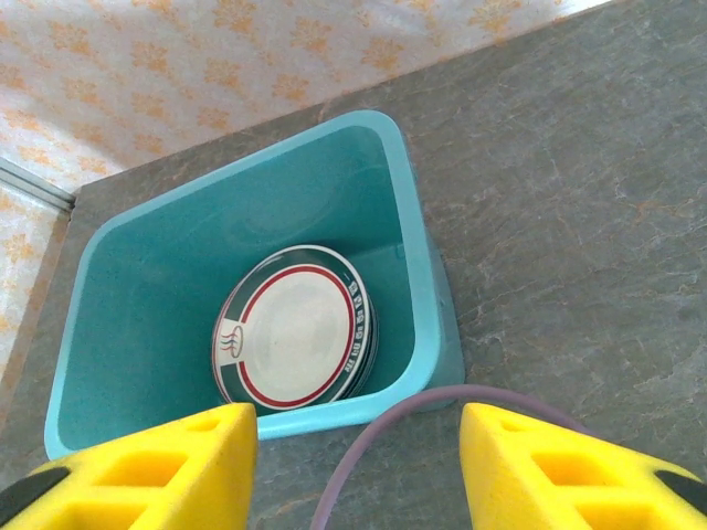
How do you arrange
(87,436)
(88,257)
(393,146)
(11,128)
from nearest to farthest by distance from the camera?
1. (393,146)
2. (87,436)
3. (88,257)
4. (11,128)

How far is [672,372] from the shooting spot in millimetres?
334

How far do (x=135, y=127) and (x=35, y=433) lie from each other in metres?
0.487

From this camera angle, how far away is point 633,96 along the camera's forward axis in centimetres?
43.3

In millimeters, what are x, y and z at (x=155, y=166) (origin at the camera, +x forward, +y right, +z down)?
(759, -358, -168)

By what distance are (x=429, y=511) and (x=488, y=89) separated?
454 mm

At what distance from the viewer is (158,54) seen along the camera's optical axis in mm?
570

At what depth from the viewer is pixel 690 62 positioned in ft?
1.382

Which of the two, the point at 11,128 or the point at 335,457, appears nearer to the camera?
the point at 335,457

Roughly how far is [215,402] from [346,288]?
21.7cm

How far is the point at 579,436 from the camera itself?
7.3 cm

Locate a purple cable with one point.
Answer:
(362, 440)

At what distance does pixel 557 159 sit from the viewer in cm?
44.2

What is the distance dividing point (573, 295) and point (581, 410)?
9.9 centimetres

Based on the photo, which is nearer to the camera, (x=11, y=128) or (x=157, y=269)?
(x=157, y=269)

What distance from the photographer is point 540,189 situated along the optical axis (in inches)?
17.24

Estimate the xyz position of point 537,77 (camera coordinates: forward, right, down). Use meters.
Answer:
(0.490, 0.205, -0.210)

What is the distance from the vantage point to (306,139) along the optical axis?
346 mm
